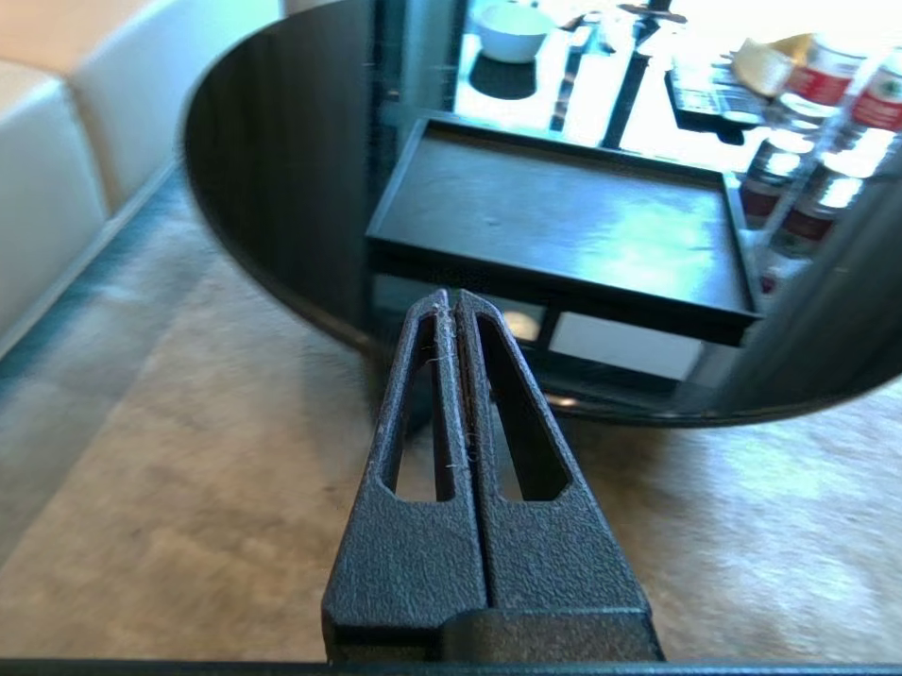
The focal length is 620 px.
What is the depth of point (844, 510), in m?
0.93
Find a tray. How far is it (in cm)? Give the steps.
Location: (560, 209)
Endpoints: (385, 192), (744, 263)
Size in pixels = sqrt((744 - 385)^2 + (263 - 192)^2) = 366 px
True size: about 36.4 cm
Distance from the camera = focal length * true size / size in pixels = 620 * 36.4 / 366 = 61.7 cm
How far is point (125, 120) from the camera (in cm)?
104.8
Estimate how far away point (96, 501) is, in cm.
87.9
